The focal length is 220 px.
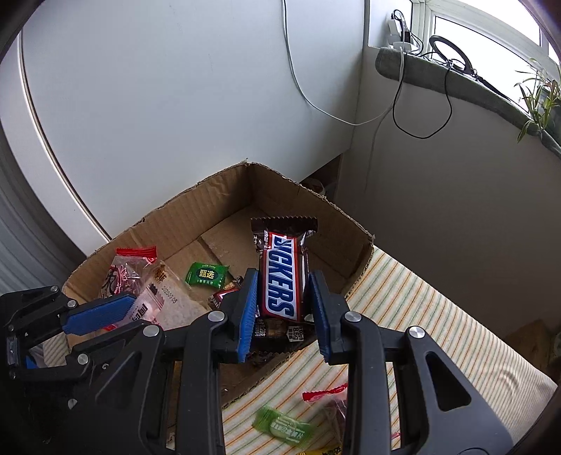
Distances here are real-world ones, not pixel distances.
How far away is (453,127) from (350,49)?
11.45 inches

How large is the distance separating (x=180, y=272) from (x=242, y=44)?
11.49 inches

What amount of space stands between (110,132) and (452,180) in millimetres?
640

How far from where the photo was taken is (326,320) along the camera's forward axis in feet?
0.241

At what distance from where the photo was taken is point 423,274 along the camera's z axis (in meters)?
0.604

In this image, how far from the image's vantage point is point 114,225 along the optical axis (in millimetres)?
215

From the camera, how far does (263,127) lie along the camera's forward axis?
0.326m

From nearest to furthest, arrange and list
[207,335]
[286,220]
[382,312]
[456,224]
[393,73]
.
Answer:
[207,335], [286,220], [382,312], [393,73], [456,224]

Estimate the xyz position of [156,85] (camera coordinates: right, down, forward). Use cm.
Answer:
(-13.7, -14.8, 17.1)

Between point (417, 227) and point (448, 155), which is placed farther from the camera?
point (417, 227)

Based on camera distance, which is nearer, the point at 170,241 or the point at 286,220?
the point at 286,220

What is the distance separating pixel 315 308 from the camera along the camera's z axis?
0.088 meters

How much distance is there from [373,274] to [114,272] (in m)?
0.236

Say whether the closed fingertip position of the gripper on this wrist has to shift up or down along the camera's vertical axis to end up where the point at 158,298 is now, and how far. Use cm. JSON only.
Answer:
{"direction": "down", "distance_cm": 2.2}

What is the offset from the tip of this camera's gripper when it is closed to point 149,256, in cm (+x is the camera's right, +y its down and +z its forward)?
(-10.8, -0.8, 1.9)

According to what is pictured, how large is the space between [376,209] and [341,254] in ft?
1.668

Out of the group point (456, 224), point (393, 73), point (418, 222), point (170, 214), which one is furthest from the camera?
point (418, 222)

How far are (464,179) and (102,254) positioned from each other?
0.659m

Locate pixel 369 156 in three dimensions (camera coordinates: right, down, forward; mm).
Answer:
(246, -182, 551)

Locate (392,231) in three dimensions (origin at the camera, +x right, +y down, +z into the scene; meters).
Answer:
(0.352, 0.035, 0.626)

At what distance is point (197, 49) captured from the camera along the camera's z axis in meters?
0.176

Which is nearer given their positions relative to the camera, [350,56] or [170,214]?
[170,214]

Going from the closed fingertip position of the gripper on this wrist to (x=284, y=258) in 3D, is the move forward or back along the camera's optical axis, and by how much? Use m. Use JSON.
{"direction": "back", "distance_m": 0.021}

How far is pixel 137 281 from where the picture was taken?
137 mm

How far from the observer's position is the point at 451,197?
0.419m

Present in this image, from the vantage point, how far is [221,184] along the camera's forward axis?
0.738ft

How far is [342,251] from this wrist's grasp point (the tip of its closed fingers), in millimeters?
79
